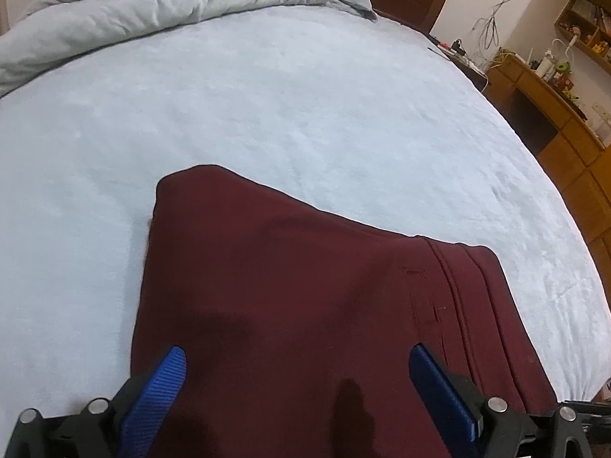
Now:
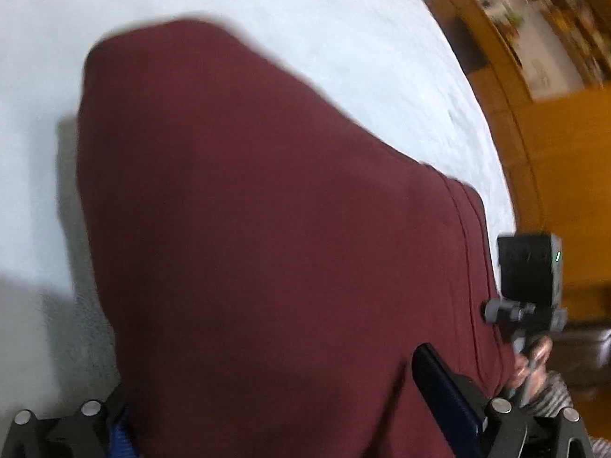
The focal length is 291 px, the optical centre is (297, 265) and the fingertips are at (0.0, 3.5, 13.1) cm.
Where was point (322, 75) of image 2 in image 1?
[338, 185]
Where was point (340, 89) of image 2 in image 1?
[358, 194]
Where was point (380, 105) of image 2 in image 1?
[406, 199]
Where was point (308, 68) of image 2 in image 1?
[324, 180]
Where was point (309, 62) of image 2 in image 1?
[326, 176]
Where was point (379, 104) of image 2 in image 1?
[405, 199]
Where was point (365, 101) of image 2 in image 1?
[388, 199]
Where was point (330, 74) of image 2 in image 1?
[348, 183]
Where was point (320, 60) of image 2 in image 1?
[340, 172]
